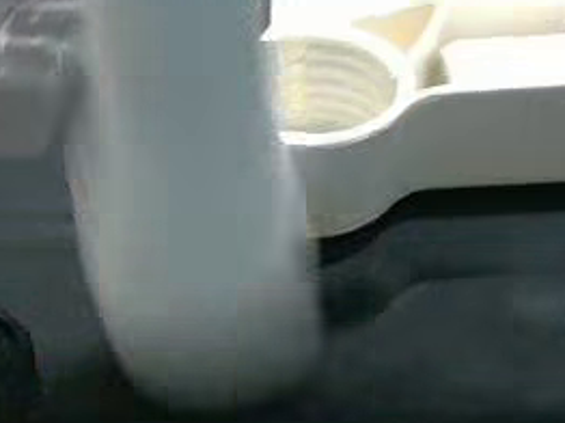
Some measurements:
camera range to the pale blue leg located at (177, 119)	15cm
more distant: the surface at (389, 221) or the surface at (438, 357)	the surface at (389, 221)
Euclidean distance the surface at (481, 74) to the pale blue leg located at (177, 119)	9cm
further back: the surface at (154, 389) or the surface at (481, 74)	the surface at (481, 74)
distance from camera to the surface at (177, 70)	14cm
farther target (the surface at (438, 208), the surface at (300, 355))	the surface at (438, 208)
